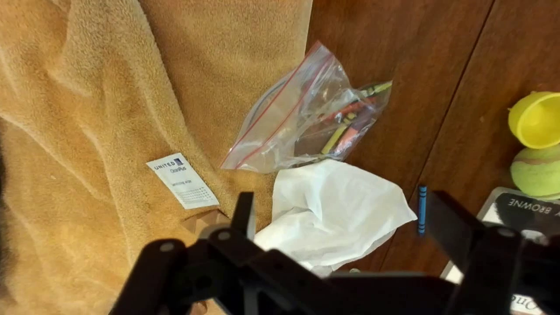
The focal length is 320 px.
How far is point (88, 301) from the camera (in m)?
0.50
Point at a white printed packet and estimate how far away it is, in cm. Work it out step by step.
Pixel: (183, 181)
Endpoints: (163, 157), (204, 206)
Size in pixels = sqrt((204 - 163)^2 + (206 - 157)^2) = 64 px
Actual size ≈ 7.9 cm
Depth = focal length * actual size / size in pixels = 320 * 7.9 / 64 = 39.5 cm
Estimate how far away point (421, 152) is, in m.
0.38
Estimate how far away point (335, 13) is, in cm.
31.2
